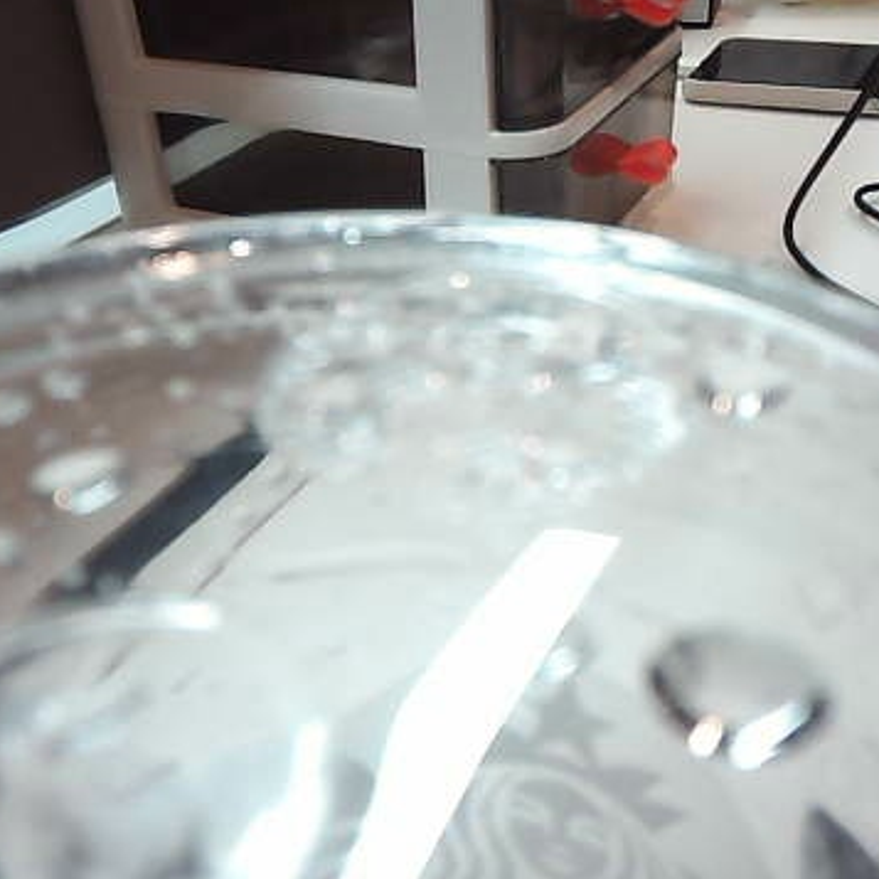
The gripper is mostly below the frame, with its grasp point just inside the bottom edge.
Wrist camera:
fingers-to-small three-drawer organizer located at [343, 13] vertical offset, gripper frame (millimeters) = up: 25
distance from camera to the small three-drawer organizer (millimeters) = 311
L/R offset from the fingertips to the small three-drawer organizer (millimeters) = left: 27
